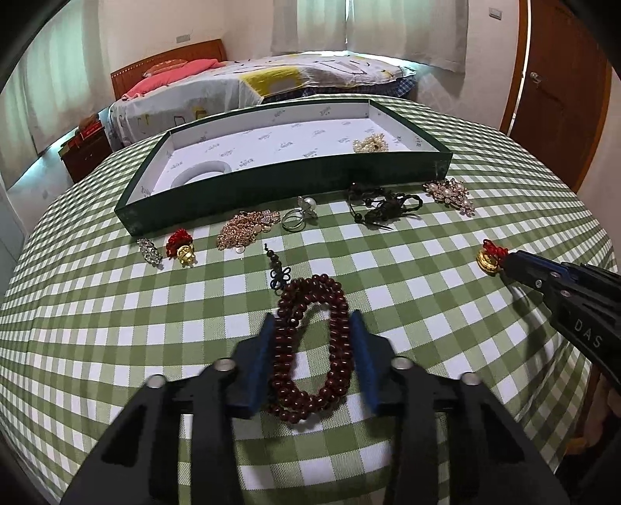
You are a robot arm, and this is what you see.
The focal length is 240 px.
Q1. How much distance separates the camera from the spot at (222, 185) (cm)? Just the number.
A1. 17.2

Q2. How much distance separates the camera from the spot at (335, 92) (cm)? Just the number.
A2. 74.4

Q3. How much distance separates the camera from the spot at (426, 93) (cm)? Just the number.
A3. 127.6

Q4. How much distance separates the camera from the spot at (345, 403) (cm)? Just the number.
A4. 10.1

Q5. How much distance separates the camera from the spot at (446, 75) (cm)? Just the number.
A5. 108.5

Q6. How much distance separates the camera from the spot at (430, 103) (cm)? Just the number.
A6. 131.8

